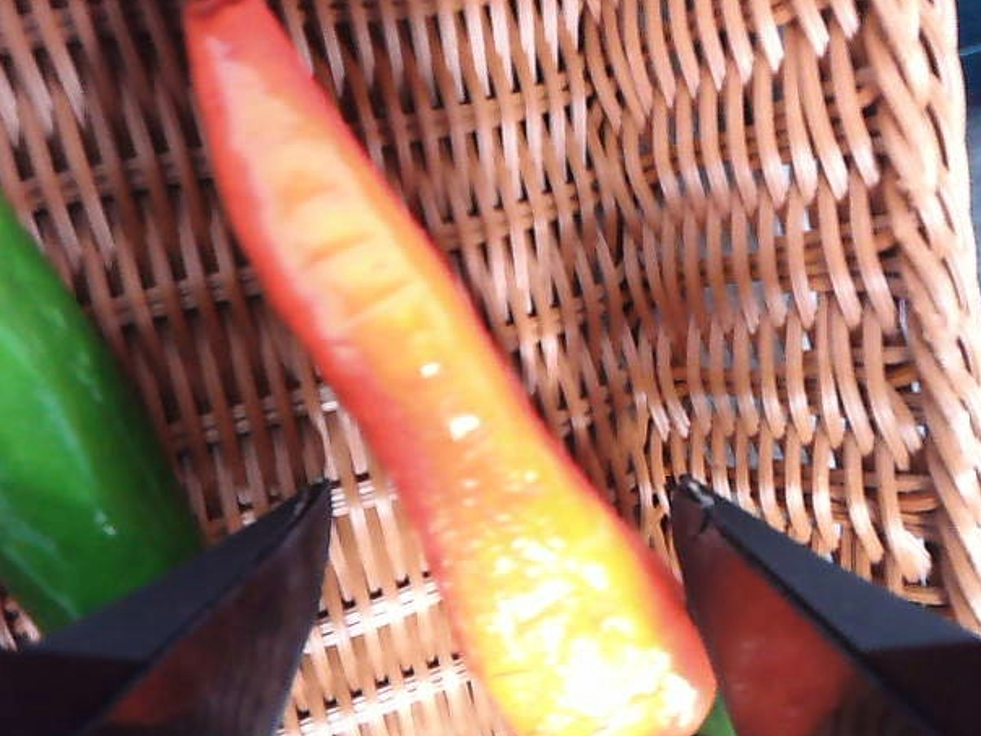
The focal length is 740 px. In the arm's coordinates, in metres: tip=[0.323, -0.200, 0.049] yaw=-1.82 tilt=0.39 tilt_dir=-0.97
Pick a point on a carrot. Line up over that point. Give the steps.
Carrot: at (574, 627)
Where the gripper would land: (510, 530)
Error right in the image ≈ 0.007 m
Error up in the image ≈ -0.013 m
Image right, in the arm's axes = (cos(yaw), sin(yaw)) = (cos(-1.82), sin(-1.82)) = (-0.247, -0.969)
Image up, in the arm's axes = (-sin(yaw), cos(yaw)) = (0.969, -0.247)
Move = error right × image right + error up × image up = 0.007 × (-0.247, -0.969) + (-0.013) × (0.969, -0.247) = (-0.014, -0.004) m
New position = tip + move = (0.323, -0.200) + (-0.014, -0.004) = (0.309, -0.204) m
Distance to move = √((-0.014)² + (-0.004)²) = 0.015 m
Lined up to begin with (within 0.02 m)? 0.015 < 0.02, so yes
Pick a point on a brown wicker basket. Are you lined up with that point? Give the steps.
Brown wicker basket: at (684, 174)
Where the gripper would land: (510, 530)
Error right in the image ≈ 0.039 m
Error up in the image ≈ 0.062 m
Image right, in the arm's axes = (cos(yaw), sin(yaw)) = (cos(-1.82), sin(-1.82)) = (-0.247, -0.969)
Image up, in the arm's axes = (-sin(yaw), cos(yaw)) = (0.969, -0.247)
Move = error right × image right + error up × image up = 0.039 × (-0.247, -0.969) + 0.062 × (0.969, -0.247) = (0.050, -0.053) m
New position = tip + move = (0.323, -0.200) + (0.050, -0.053) = (0.373, -0.253) m
Distance to move = √(0.050² + (-0.053)²) = 0.073 m
Lined up (within 0.02 m)? 0.073 ≥ 0.02, so no
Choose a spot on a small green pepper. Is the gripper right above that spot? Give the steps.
Small green pepper: at (82, 515)
Where the gripper would land: (510, 530)
Error right in the image ≈ -0.063 m
Error up in the image ≈ 0.009 m
Image right, in the arm's axes = (cos(yaw), sin(yaw)) = (cos(-1.82), sin(-1.82)) = (-0.247, -0.969)
Image up, in the arm's axes = (-sin(yaw), cos(yaw)) = (0.969, -0.247)
Move = error right × image right + error up × image up = -0.063 × (-0.247, -0.969) + 0.009 × (0.969, -0.247) = (0.024, 0.059) m
New position = tip + move = (0.323, -0.200) + (0.024, 0.059) = (0.347, -0.141) m
Distance to move = √(0.024² + 0.059²) = 0.064 m
Lined up (within 0.02 m)? 0.064 ≥ 0.02, so no
